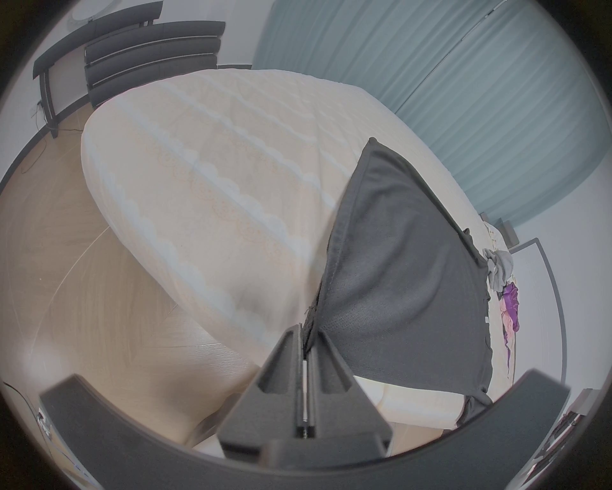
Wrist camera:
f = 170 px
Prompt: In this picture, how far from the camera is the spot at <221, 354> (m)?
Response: The depth is 0.406 m.

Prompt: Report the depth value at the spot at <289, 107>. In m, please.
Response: Maybe 0.252 m.

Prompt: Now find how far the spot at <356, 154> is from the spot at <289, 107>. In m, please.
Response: Approximately 0.154 m.

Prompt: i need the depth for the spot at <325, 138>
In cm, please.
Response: Maybe 24.8 cm.

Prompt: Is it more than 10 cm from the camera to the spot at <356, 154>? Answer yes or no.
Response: Yes.

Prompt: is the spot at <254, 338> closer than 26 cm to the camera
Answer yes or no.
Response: Yes.

